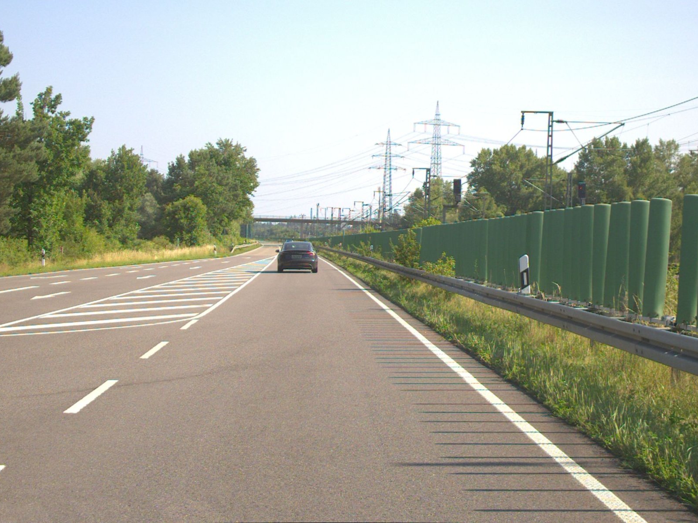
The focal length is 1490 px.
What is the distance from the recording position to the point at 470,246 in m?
33.5

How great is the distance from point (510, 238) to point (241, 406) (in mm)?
13849

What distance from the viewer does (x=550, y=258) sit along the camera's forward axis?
73.7 feet

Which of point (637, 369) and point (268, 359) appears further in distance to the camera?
point (268, 359)

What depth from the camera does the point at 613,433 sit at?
11.5 meters

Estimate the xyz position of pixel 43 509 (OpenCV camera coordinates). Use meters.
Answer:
(-1.72, 1.39, 8.38)

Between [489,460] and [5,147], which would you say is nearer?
[489,460]

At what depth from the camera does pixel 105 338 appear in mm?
22188

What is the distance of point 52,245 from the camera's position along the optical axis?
79305 millimetres

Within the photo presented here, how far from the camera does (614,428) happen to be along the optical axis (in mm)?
11552

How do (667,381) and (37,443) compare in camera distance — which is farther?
(667,381)

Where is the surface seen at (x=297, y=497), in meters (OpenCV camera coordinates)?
(-0.31, 1.40, 8.89)

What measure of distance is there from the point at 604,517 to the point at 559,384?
592cm

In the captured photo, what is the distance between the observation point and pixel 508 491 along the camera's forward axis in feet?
29.8

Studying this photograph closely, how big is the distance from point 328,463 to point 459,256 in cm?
2602

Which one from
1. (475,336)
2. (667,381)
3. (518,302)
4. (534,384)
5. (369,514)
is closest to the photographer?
(369,514)

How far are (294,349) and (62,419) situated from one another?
7.99 m

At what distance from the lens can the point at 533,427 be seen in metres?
12.2

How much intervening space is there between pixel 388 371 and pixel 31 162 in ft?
176

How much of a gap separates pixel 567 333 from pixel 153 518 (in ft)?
40.9

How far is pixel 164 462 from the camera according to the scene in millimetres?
10268

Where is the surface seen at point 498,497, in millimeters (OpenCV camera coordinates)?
(895, 1401, 8962)

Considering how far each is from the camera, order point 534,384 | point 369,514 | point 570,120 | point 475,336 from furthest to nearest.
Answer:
point 570,120 > point 475,336 > point 534,384 > point 369,514
